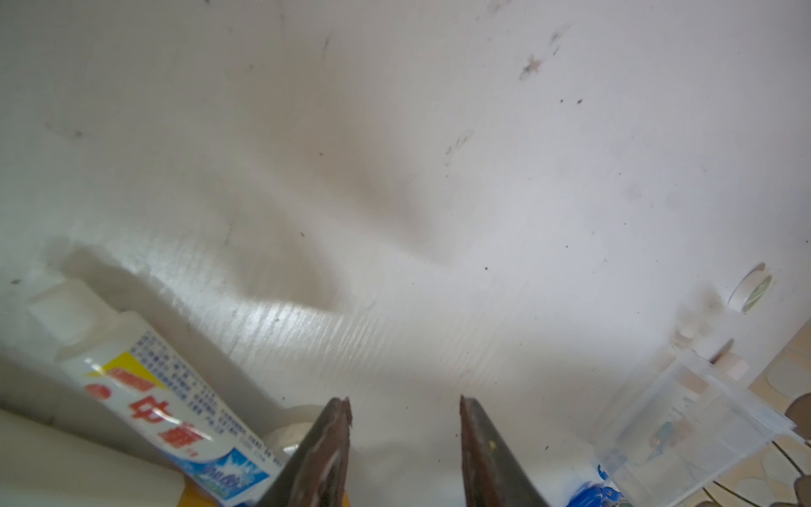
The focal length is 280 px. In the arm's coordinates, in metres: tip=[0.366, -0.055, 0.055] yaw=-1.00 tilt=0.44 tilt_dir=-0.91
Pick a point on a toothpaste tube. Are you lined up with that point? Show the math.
Toothpaste tube: at (175, 403)
Spot straight below the gripper: (367, 338)
Offset right in the image ≈ -0.065 m
Offset up in the image ≈ 0.012 m, after correcting for the viewing angle (in raw pixels, the point is below the landing spot)
Image right, in the arm's axes = (cos(yaw), sin(yaw)) = (cos(-1.00), sin(-1.00)) = (0.540, -0.841)
Image up, in the arm's axes = (-sin(yaw), cos(yaw)) = (0.841, 0.540)
Move = offset right × image right + offset up × image up = -0.065 × (0.540, -0.841) + 0.012 × (0.841, 0.540) = (-0.025, 0.061) m
Goal = tip + move = (0.366, -0.055) + (-0.025, 0.061) = (0.341, 0.006) m
Length of the move = √((-0.025)² + 0.061²) = 0.066 m
Lined up (within 0.02 m)? 0.066 ≥ 0.02, so no
